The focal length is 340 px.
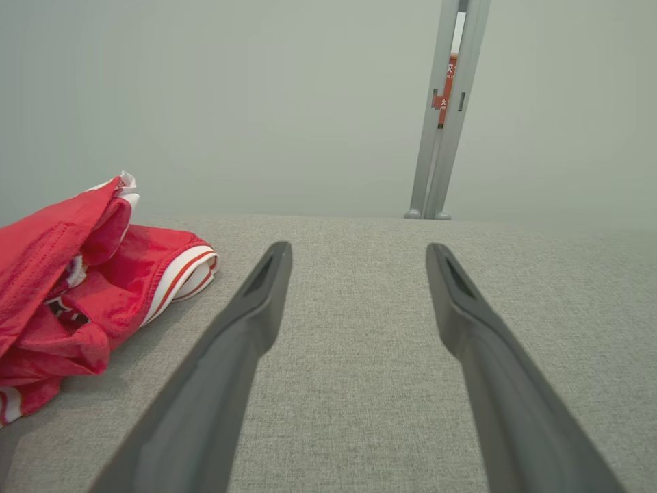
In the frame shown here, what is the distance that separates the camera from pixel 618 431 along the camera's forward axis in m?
0.199

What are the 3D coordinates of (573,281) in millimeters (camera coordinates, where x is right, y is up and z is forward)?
(250, -36, 325)

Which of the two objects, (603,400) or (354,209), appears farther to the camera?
(354,209)

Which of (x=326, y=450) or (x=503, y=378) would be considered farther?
(x=326, y=450)

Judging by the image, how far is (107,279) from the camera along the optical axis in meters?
0.257

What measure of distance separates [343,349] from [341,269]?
0.324ft

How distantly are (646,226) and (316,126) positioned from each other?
0.842 metres

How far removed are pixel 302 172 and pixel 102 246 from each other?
20.09 inches

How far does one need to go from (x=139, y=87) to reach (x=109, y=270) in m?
0.521

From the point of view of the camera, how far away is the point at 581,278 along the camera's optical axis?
0.330 m

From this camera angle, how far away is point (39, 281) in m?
0.193

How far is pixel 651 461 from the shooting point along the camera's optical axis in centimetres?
18.4

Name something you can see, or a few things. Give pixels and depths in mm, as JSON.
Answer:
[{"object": "garment", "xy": [13, 288], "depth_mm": 184}]

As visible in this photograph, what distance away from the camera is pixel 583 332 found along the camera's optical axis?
0.874 feet

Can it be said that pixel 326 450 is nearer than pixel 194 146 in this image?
Yes

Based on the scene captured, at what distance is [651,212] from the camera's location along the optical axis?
745 mm

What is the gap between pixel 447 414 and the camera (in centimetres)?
21.0

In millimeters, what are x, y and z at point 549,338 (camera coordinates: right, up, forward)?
(179, -75, 260)
